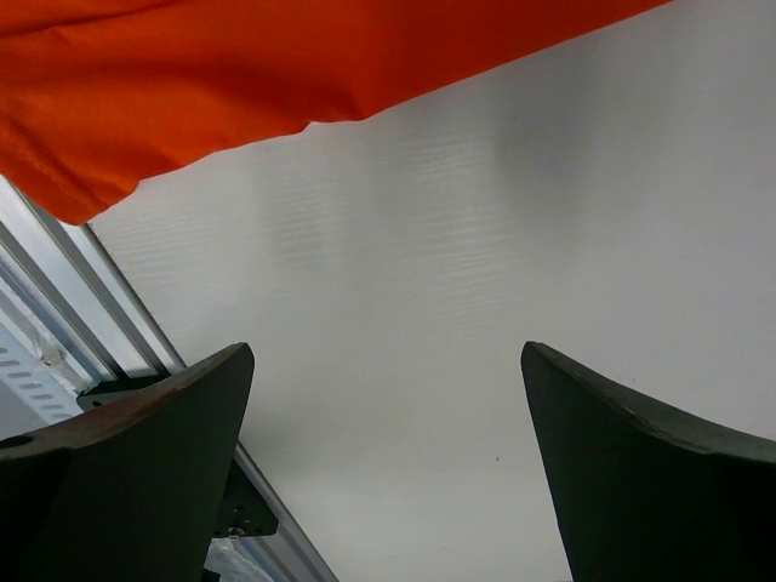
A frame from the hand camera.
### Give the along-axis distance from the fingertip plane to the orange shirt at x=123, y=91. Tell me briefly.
0.084 m forward.

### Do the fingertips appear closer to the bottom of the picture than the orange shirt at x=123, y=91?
Yes.

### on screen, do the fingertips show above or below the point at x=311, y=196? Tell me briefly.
The fingertips appear below the point at x=311, y=196 in the shot.

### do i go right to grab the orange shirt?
No

